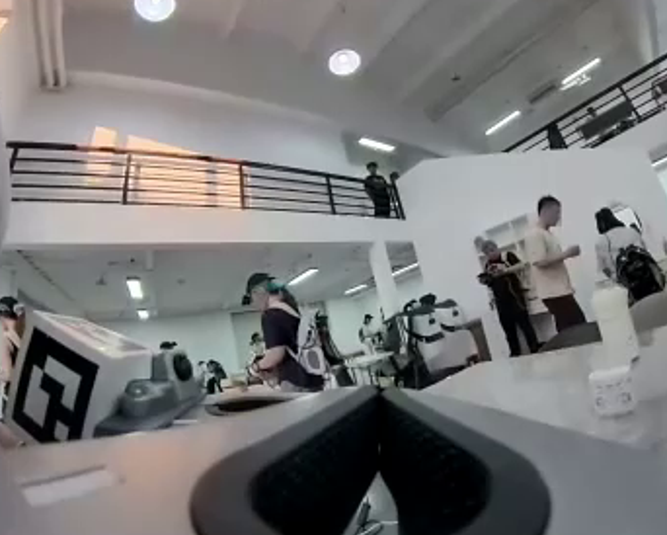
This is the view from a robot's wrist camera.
- farther from lens, the surface at (431,135) or the surface at (447,14): the surface at (431,135)
- the surface at (133,176) depth: 3.3 m
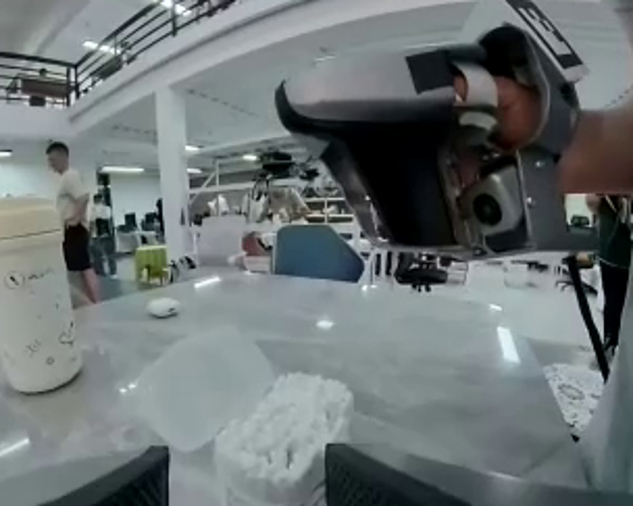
- farther from lens, the surface at (221,51) or the surface at (265,78): the surface at (265,78)
- the surface at (223,119) depth: 5.0 m
